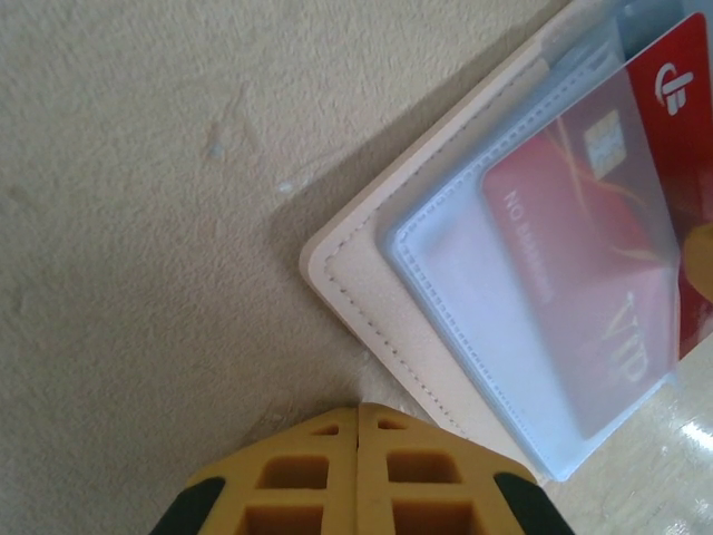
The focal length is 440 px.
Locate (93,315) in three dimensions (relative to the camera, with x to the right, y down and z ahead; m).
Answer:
(-0.038, 0.008, 0.064)

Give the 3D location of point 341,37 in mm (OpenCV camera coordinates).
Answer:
(-2, -34, 66)

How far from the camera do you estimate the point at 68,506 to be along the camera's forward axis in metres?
0.072

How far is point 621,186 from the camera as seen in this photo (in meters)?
0.086

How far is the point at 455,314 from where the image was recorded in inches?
3.39

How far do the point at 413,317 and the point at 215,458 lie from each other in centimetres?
4.6

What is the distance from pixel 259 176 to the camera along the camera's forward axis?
0.067 meters

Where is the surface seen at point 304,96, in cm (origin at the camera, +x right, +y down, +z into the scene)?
(-0.7, -2.6, 6.6)

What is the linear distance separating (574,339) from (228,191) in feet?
0.269

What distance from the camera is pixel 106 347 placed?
0.066 meters

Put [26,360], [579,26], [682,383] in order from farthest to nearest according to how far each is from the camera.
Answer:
[682,383] → [579,26] → [26,360]

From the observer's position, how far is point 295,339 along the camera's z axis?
80mm

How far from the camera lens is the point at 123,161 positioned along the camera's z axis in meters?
0.059

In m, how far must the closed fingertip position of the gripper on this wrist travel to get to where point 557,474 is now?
0.063

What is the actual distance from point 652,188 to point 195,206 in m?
0.090

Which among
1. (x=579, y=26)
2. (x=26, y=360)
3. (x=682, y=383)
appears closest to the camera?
(x=26, y=360)

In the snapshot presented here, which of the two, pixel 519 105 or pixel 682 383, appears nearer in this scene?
pixel 519 105

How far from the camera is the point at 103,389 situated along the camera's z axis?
0.223 feet

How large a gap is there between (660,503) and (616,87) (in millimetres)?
191

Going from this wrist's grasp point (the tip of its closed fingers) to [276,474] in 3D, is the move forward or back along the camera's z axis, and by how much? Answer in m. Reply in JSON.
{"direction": "back", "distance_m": 0.022}

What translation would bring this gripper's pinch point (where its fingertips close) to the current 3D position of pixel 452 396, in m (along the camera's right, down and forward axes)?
(0.022, -0.005, 0.003)

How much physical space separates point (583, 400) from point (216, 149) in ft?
0.337

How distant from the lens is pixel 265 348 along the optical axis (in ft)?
0.256

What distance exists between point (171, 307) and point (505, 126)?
0.211 feet

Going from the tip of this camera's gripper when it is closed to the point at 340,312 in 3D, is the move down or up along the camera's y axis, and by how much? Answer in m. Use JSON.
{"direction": "up", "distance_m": 0.026}

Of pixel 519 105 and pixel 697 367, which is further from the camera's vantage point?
pixel 697 367
